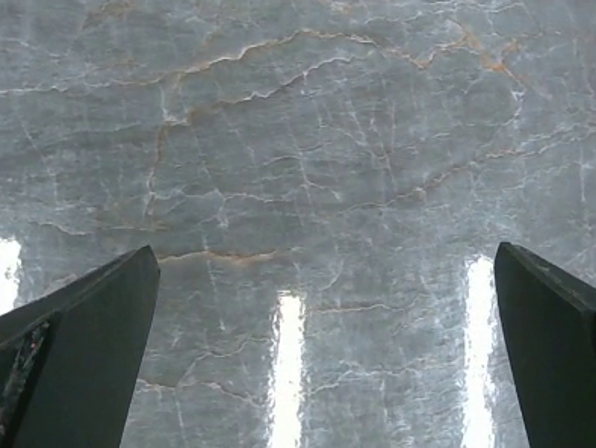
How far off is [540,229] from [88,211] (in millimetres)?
239

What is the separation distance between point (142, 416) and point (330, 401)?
0.086 m

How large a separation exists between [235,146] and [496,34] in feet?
0.551

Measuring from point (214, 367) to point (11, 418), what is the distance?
190 mm

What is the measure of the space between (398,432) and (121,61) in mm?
220

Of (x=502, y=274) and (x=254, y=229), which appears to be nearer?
(x=502, y=274)

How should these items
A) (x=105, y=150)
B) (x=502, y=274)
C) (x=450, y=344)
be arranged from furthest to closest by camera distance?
(x=450, y=344) → (x=105, y=150) → (x=502, y=274)

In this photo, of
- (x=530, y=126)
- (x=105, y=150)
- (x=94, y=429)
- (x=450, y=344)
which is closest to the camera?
(x=94, y=429)

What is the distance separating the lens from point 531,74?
335mm

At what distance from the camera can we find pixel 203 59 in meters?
0.276

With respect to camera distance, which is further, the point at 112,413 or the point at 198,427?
the point at 198,427

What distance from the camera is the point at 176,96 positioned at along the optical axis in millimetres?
272

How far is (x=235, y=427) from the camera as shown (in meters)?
0.274

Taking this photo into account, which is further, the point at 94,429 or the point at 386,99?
the point at 386,99

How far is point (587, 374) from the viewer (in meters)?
0.095

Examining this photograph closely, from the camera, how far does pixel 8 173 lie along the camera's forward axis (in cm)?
24.9

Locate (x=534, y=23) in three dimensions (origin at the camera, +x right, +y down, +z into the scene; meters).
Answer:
(0.141, -0.119, 0.338)

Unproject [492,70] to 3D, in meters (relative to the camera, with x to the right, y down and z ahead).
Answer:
(0.110, -0.087, 0.326)

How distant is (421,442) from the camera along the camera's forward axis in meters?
0.302

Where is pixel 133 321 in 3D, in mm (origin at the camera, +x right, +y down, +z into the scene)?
(-36, 22, 136)

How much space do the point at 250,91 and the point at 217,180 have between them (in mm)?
46

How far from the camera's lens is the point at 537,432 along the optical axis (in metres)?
0.120

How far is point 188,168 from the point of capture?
272 mm
